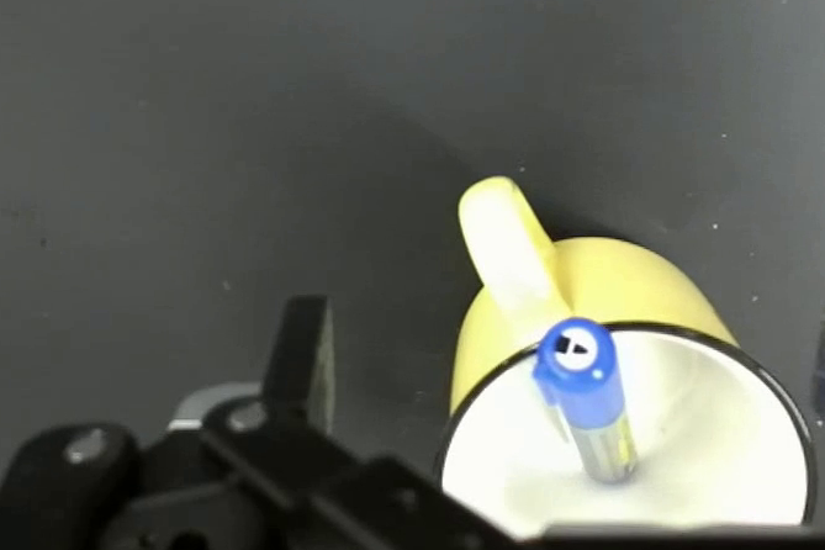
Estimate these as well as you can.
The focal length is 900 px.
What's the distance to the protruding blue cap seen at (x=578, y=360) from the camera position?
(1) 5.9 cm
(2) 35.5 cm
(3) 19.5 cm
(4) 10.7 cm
(3)
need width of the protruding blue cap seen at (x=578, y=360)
1.7 cm
